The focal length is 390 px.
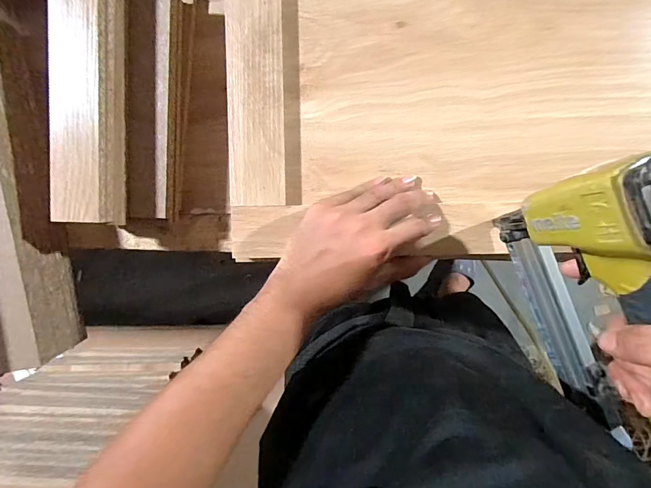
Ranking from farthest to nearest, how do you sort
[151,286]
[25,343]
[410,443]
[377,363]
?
[151,286] → [25,343] → [377,363] → [410,443]

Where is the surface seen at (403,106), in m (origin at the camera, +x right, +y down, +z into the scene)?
(0.082, -0.146, 0.405)

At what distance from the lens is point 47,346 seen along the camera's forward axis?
494 millimetres

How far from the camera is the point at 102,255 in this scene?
1.34 meters

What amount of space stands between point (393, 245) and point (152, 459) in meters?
0.24

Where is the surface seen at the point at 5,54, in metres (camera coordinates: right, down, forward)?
(-0.416, -0.247, 0.491)

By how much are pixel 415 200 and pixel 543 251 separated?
12.3 centimetres

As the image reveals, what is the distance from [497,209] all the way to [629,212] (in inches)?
6.66

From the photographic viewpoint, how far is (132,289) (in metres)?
1.46

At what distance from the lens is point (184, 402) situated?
0.32m

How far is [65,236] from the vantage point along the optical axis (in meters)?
0.55

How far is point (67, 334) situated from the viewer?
20.99 inches

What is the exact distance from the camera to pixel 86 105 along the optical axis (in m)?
0.44

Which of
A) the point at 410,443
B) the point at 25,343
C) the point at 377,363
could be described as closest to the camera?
the point at 410,443

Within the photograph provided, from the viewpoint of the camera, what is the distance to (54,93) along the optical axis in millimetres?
432

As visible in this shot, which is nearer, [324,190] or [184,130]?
[324,190]

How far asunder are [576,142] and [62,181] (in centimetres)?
57.2

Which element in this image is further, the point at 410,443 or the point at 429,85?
the point at 429,85

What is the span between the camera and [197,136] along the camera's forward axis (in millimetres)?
554

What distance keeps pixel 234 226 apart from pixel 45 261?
30.2 centimetres

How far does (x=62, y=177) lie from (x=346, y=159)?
33.0cm

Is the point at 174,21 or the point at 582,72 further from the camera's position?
the point at 174,21

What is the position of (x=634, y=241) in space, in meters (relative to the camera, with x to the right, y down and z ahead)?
(0.191, -0.002, 0.244)
